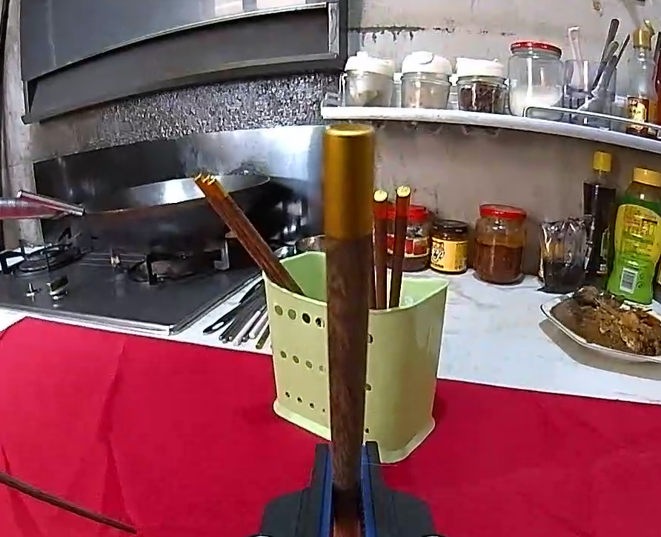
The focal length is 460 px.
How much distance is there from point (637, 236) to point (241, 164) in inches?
30.76

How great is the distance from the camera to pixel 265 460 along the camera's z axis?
346 millimetres

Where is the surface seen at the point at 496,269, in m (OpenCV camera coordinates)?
(0.288, -0.005, 0.761)

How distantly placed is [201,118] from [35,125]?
60.4 centimetres

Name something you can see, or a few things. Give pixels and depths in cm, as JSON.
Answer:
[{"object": "chopstick", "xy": [347, 300], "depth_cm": 7.1}]

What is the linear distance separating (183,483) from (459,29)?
0.818 m

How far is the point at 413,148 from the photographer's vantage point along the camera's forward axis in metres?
0.830

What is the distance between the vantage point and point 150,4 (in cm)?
83.1

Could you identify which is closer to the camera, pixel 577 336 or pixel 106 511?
pixel 106 511

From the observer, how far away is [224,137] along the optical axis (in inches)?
36.86

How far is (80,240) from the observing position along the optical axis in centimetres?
96.2

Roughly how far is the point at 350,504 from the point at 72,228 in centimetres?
118.2

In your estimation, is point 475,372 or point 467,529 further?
point 475,372

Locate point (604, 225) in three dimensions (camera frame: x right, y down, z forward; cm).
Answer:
(48.2, -9.4, 70.9)

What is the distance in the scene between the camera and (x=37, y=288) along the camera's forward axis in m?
0.773

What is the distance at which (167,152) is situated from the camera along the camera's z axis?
987 mm

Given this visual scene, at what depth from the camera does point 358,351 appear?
3.01 inches

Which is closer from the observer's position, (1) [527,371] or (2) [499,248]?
(1) [527,371]
